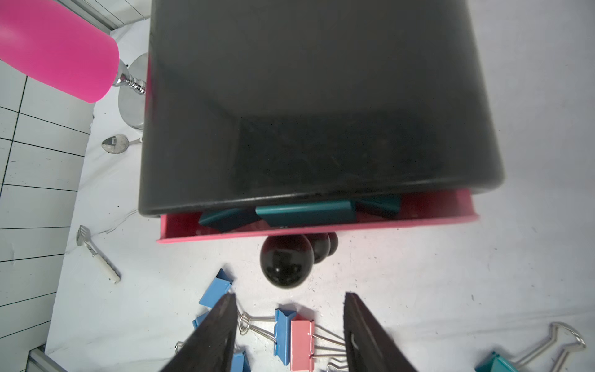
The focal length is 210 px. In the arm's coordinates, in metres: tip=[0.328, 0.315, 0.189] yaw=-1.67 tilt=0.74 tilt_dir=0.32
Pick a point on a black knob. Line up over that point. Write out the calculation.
Black knob: pixel (286, 259)
Going straight down, the gripper lands at: (339, 260)
Gap right in the image ≈ -0.007 m
Gap up in the image ≈ 0.016 m
Image right, in the arm's axes = (cos(yaw), sin(yaw)) = (cos(-1.67), sin(-1.67)) = (-0.099, -0.995)
Image up, in the arm's axes = (-sin(yaw), cos(yaw)) = (0.995, -0.099)
Move = gap right · image right + gap up · image up = -0.007 · (-0.099, -0.995) + 0.016 · (0.995, -0.099) = (0.017, 0.005) m
New position = tip + move = (0.328, 0.315) + (0.017, 0.005) = (0.345, 0.320) m
Length of the move = √(0.017² + 0.005²) = 0.018 m
Lined up already (within 0.02 m)? 0.018 < 0.02, so yes
